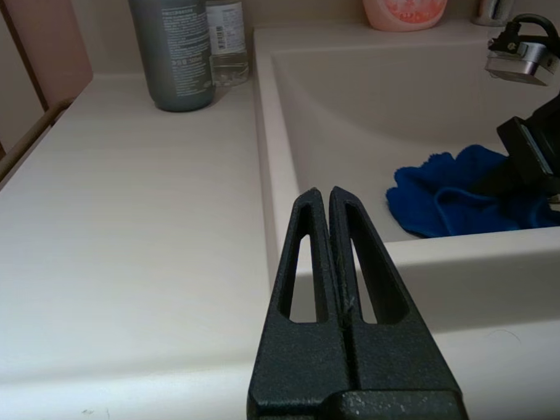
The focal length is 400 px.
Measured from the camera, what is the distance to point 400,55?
44.7 centimetres

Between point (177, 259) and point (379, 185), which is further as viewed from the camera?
point (379, 185)

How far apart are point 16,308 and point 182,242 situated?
0.344 ft

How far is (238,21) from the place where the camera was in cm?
47.7

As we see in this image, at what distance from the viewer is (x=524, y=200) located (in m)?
0.30

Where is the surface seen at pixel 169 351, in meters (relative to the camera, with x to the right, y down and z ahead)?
(-0.059, 0.076, 0.213)

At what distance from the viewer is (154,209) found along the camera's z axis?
311 mm

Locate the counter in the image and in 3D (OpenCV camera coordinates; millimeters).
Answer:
(111, 208), at (-131, -1, 313)

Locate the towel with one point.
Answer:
(449, 195)

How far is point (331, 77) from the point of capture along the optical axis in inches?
17.69

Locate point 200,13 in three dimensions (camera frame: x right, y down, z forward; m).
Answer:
(-0.080, -0.196, 0.405)

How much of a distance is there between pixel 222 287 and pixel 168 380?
0.212ft

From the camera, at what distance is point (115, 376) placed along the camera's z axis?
0.659 feet

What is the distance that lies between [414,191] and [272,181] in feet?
0.60

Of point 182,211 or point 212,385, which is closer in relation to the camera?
point 212,385

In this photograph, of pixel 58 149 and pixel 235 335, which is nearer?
pixel 235 335

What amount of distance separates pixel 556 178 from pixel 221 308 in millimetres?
241

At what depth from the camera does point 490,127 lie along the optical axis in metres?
0.48

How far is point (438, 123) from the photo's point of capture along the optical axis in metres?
0.48
